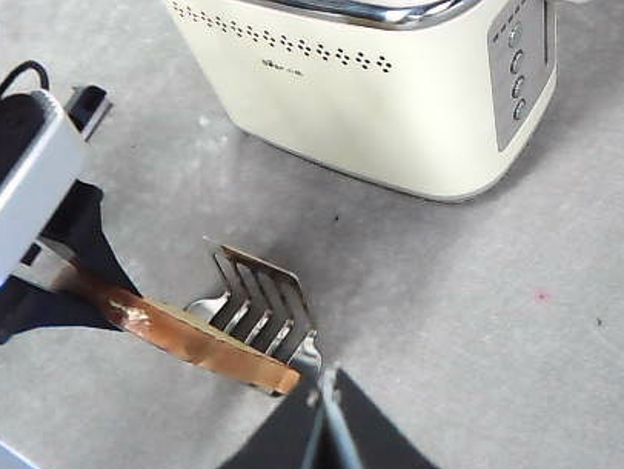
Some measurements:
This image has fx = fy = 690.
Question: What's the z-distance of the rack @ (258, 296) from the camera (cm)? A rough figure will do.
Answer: approximately 49 cm

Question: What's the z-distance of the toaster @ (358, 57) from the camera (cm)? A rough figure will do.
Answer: approximately 38 cm

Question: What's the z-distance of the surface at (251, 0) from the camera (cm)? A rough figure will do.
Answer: approximately 40 cm

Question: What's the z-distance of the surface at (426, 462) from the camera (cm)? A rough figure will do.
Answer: approximately 9 cm

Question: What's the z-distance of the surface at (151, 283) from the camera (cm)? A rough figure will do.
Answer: approximately 53 cm

